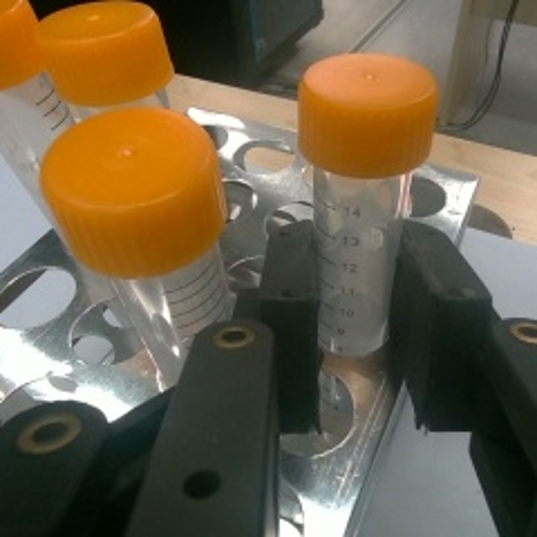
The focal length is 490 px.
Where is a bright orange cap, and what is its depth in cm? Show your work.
Position in the image: (101, 39)
Endpoints: (47, 69), (161, 36)
Size in the image = √((161 - 47)² + (69 - 36)²) = 119 px
Real size ≈ 2.0 cm
Distance = focal length · real size / size in the image = 490 · 2.0 / 119 = 8.2 cm
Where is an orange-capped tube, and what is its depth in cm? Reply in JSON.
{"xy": [368, 92], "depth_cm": 6.2}
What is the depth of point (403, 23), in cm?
199.8
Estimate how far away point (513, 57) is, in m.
1.783
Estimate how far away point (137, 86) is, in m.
0.085
